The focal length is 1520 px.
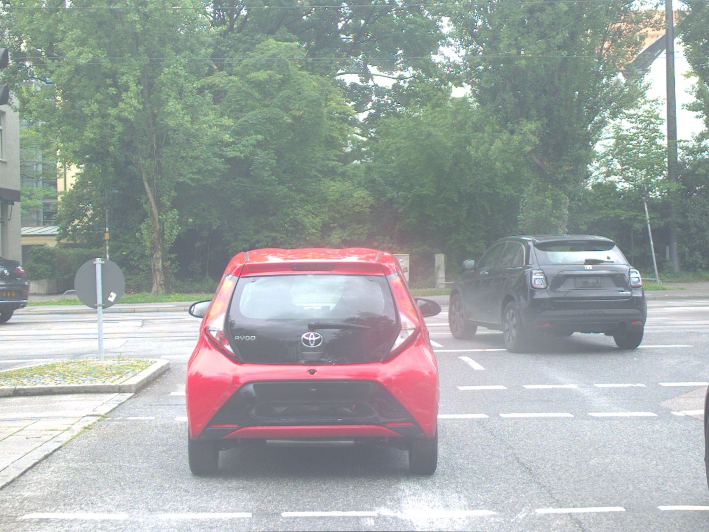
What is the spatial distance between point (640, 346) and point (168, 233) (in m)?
25.8

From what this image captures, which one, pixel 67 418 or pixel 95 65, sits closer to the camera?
pixel 67 418

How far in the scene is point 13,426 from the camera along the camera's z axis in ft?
41.2

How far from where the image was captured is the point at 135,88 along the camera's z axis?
159 feet

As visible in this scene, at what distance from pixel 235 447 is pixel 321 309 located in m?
0.98

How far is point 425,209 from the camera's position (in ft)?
164

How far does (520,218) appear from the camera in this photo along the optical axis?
49871 mm

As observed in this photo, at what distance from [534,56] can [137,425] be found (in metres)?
30.1

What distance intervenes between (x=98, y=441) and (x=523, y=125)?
3134cm

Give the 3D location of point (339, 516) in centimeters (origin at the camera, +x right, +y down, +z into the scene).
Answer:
(-8, 140, 853)

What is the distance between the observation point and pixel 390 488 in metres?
9.36

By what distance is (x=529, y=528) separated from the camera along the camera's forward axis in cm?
818

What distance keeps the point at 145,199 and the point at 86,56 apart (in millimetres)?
9767

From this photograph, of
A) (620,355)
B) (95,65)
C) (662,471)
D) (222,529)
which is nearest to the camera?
(222,529)

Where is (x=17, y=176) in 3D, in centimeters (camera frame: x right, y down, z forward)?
(-1525, -402, 6880)

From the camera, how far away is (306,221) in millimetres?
49494

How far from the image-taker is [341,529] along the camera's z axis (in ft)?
26.8

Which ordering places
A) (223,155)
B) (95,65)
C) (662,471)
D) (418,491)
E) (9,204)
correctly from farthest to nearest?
(9,204) > (223,155) > (95,65) > (662,471) > (418,491)

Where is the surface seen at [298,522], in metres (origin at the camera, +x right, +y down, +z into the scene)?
(-0.31, 1.39, 8.27)

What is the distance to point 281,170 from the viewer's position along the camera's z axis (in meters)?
48.0

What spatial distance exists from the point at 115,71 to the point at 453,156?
13.2 meters

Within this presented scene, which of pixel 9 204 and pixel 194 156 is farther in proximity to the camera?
pixel 9 204

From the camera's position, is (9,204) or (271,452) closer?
(271,452)
